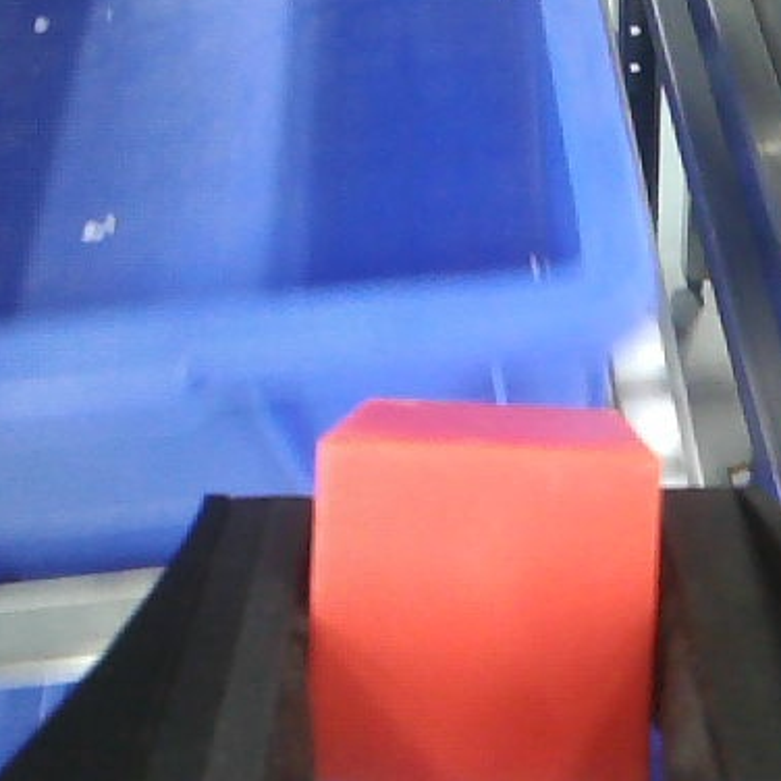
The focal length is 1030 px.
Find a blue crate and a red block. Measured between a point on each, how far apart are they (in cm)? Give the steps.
Blue crate: pixel (223, 136), depth: about 52.0 cm
Red block: pixel (487, 536), depth: about 9.8 cm
Difference across the image: about 16.3 cm
Depth difference = 52.0 - 9.8 = 42.2 cm
Straight-line distance = sqrt(difference across the image^2 + depth difference^2) = sqrt(16.3^2 + 42.2^2) = 45.2 cm
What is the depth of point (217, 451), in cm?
30.6
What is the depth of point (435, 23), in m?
0.553
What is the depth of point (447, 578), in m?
0.099
